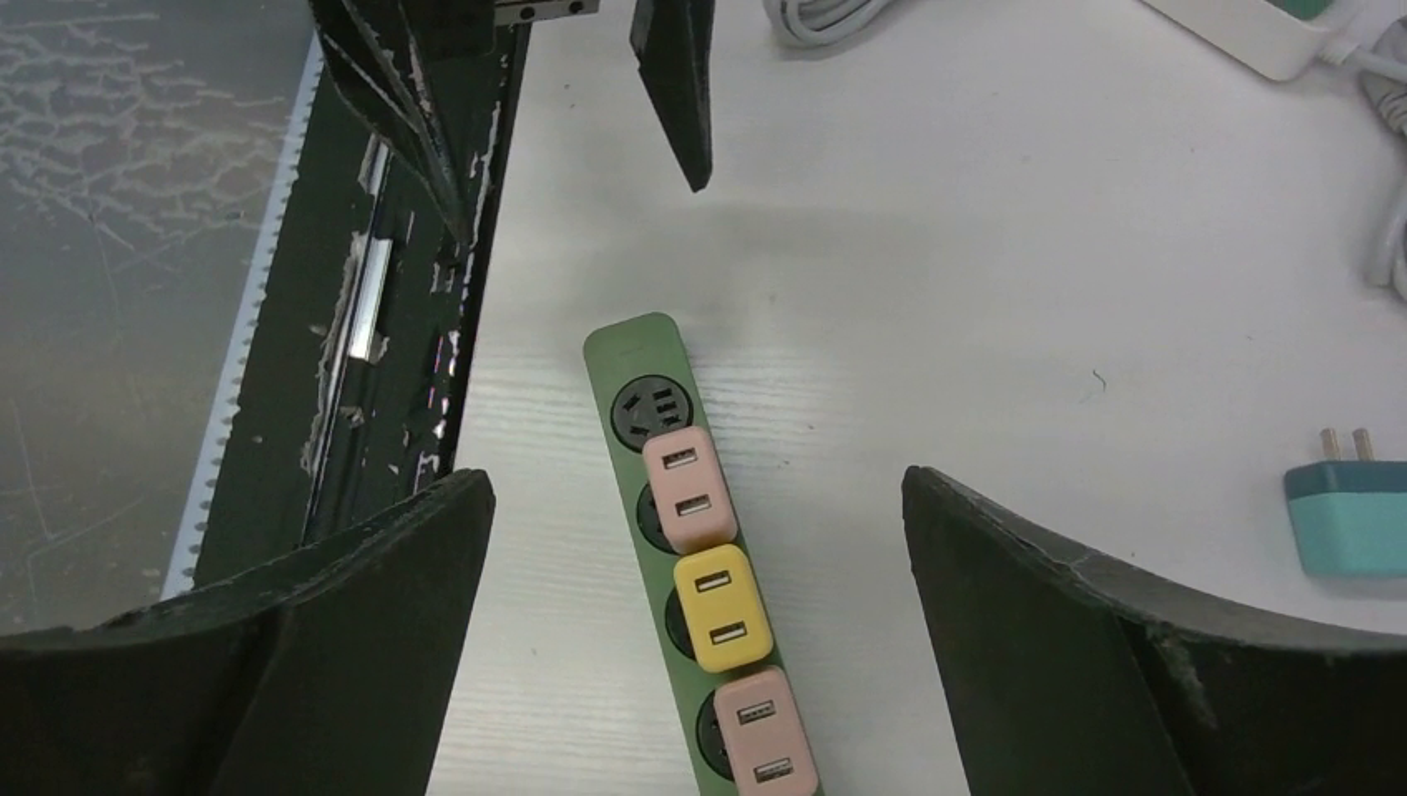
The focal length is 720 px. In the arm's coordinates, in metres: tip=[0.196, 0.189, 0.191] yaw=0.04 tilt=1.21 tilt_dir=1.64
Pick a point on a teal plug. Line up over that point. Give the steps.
Teal plug: pixel (1346, 496)
Spot straight below the gripper: (717, 545)
Error right in the image ≈ 0.250 m
Error up in the image ≈ 0.022 m
Image right, in the arm's axes = (cos(yaw), sin(yaw)) = (cos(0.04), sin(0.04)) = (0.999, 0.040)
Image up, in the arm's axes = (-sin(yaw), cos(yaw)) = (-0.040, 0.999)
Move = error right · image right + error up · image up = 0.250 · (0.999, 0.040) + 0.022 · (-0.040, 0.999) = (0.249, 0.032) m
Goal = tip + move = (0.196, 0.189) + (0.249, 0.032) = (0.445, 0.221) m
Length of the move = √(0.249² + 0.032²) = 0.251 m
Lined up already (within 0.02 m)? 0.251 ≥ 0.02, so no
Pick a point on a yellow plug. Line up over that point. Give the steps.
Yellow plug: pixel (720, 601)
Spot straight below the gripper: (717, 545)
Error right in the image ≈ 0.001 m
Error up in the image ≈ -0.018 m
Image right, in the arm's axes = (cos(yaw), sin(yaw)) = (cos(0.04), sin(0.04)) = (0.999, 0.040)
Image up, in the arm's axes = (-sin(yaw), cos(yaw)) = (-0.040, 0.999)
Move = error right · image right + error up · image up = 0.001 · (0.999, 0.040) + (-0.018) · (-0.040, 0.999) = (0.002, -0.018) m
Goal = tip + move = (0.196, 0.189) + (0.002, -0.018) = (0.198, 0.171) m
Length of the move = √(0.002² + (-0.018)²) = 0.018 m
Lined up already (within 0.02 m)? 0.018 < 0.02, so yes
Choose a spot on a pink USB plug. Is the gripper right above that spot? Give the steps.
Pink USB plug: pixel (681, 456)
Spot straight below the gripper: (717, 545)
Error right in the image ≈ -0.014 m
Error up in the image ≈ 0.034 m
Image right, in the arm's axes = (cos(yaw), sin(yaw)) = (cos(0.04), sin(0.04)) = (0.999, 0.040)
Image up, in the arm's axes = (-sin(yaw), cos(yaw)) = (-0.040, 0.999)
Move = error right · image right + error up · image up = -0.014 · (0.999, 0.040) + 0.034 · (-0.040, 0.999) = (-0.015, 0.033) m
Goal = tip + move = (0.196, 0.189) + (-0.015, 0.033) = (0.181, 0.222) m
Length of the move = √((-0.015)² + 0.033²) = 0.036 m
Lined up (within 0.02 m)? 0.036 ≥ 0.02, so no
